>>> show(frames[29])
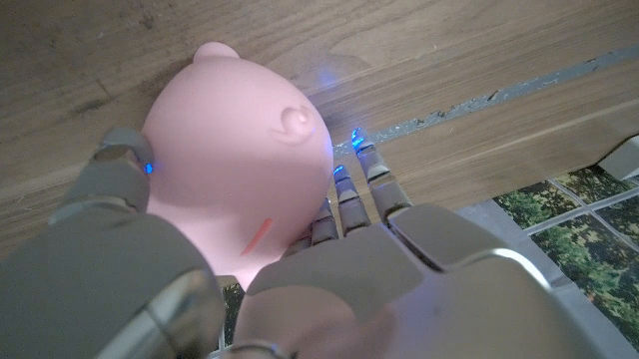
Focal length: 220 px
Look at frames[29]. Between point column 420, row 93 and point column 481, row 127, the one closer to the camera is point column 420, row 93.
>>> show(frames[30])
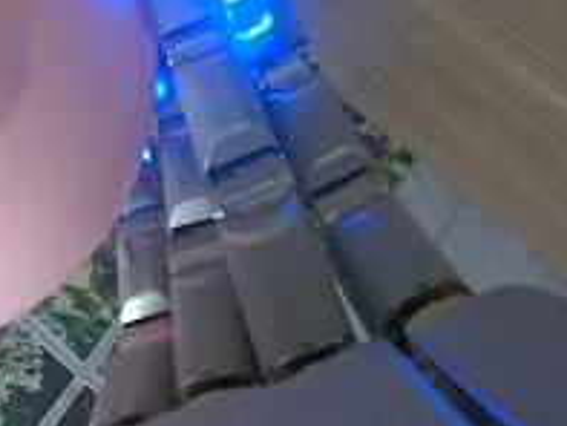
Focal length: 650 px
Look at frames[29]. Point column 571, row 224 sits 406 mm from the camera.
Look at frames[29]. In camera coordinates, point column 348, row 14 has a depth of 146 mm.
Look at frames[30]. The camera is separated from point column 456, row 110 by 433 mm.
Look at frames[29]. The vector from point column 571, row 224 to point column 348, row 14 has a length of 541 mm.
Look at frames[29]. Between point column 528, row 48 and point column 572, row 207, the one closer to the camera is point column 528, row 48.
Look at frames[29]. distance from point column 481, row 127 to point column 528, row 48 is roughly 83 mm
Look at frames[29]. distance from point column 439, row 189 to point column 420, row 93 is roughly 191 mm
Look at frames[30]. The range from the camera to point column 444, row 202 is 520 mm.
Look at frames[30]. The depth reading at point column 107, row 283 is 487 mm.
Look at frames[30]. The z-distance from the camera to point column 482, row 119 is 423 mm.
